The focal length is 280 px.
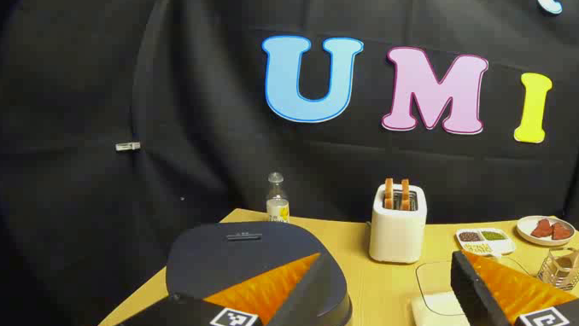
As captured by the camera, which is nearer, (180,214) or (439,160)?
(439,160)

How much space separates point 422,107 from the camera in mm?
781

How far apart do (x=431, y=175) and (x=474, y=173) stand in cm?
15.9

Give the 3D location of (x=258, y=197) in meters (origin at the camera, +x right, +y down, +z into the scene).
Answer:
(-0.113, 0.134, 0.940)

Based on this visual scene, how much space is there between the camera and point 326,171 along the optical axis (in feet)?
2.915

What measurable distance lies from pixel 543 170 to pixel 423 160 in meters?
0.502

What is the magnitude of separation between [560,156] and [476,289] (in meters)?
1.070

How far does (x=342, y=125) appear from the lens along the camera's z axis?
851 millimetres

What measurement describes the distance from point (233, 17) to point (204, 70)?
0.236 meters

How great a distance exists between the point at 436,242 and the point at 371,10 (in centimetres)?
86.1

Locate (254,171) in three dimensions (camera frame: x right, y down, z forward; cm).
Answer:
(-11.9, 3.2, 92.5)

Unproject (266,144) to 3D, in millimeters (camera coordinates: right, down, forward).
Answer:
(-77, -66, 908)

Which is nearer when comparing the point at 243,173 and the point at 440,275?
the point at 440,275

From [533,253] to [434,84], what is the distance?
0.677 metres

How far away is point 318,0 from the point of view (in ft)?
2.556

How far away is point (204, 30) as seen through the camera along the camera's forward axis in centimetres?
87.1

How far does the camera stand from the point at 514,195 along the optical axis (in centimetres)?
74.2

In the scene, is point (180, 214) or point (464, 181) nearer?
point (464, 181)

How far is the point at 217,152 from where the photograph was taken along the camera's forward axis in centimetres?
92.9

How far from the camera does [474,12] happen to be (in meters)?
0.633

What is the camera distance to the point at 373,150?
2.775 ft
